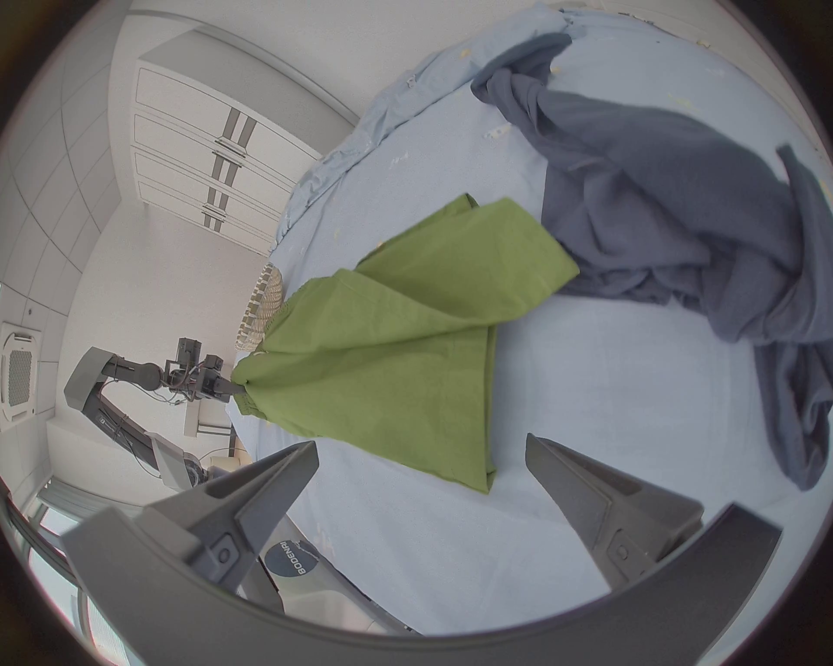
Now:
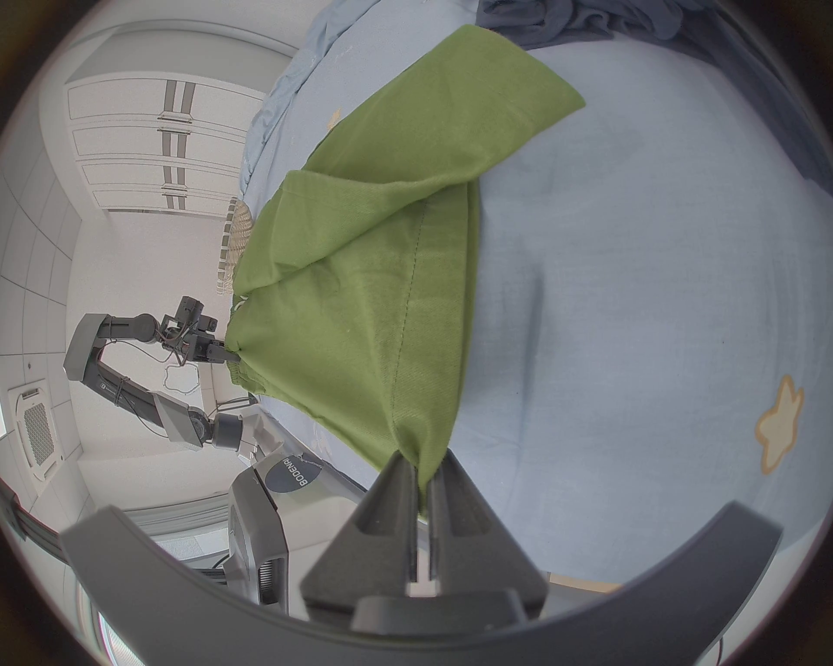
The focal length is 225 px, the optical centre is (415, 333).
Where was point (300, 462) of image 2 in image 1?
[297, 549]
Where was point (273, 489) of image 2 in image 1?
[272, 571]
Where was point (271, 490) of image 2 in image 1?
[271, 571]
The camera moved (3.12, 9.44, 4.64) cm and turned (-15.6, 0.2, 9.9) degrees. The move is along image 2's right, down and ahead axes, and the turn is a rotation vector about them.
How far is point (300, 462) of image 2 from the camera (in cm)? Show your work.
Same point in image 1: (297, 549)
Lens distortion: too large to triangulate
Depth by eye ≈ 24.9 cm
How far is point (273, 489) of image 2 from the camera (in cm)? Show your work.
Same point in image 1: (272, 571)
Lens distortion: too large to triangulate
Depth by eye ≈ 19.9 cm
